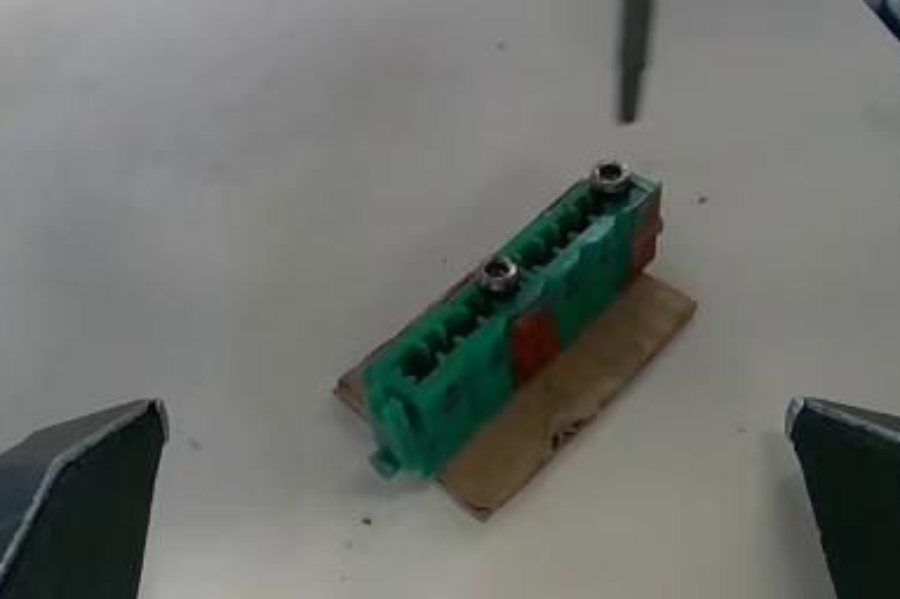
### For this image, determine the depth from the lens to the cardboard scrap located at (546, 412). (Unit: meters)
About 0.115 meters

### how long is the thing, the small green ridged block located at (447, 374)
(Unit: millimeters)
About 47 millimeters

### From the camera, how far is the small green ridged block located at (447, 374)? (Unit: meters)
About 0.102 meters

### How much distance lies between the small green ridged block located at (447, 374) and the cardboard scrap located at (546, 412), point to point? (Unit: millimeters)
About 19 millimeters

